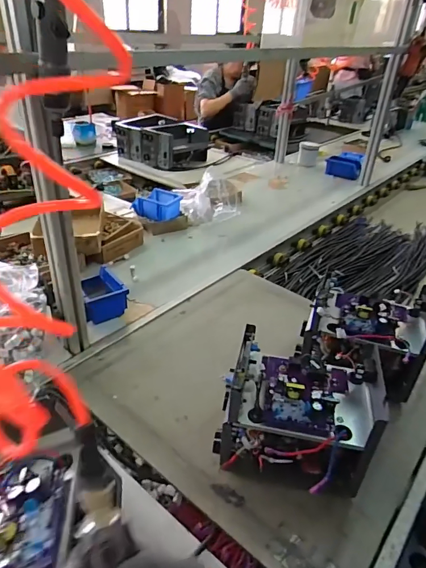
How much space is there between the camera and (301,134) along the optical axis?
8.545 ft

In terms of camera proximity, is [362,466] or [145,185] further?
[145,185]

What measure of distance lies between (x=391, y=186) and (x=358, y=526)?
5.739 ft

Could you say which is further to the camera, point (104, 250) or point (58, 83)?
point (104, 250)

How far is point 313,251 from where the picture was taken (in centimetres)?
136.5

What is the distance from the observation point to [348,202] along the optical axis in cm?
164.9

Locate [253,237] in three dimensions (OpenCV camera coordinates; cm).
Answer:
(15.2, -17.4, 153.3)

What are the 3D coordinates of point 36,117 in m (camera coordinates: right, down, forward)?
(-0.258, -0.244, 0.598)

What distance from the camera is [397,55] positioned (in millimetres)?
1523

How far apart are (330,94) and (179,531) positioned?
7.838 feet

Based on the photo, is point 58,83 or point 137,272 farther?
point 137,272

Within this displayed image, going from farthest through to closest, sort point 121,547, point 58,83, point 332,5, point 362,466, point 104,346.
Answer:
point 332,5
point 104,346
point 362,466
point 121,547
point 58,83

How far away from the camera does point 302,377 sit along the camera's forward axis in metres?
0.617

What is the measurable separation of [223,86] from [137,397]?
232.9 centimetres

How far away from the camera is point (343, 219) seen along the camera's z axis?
5.034 feet

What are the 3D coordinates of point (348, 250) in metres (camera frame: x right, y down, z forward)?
(0.473, -0.118, 1.427)

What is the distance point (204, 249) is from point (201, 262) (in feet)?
0.145

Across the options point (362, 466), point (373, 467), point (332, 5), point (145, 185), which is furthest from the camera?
point (145, 185)

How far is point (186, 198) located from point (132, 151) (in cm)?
68.4

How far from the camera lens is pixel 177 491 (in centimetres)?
63.8

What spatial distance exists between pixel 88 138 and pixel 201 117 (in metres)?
0.789

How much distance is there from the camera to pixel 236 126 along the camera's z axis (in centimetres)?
263.9

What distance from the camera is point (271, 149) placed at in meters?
2.344
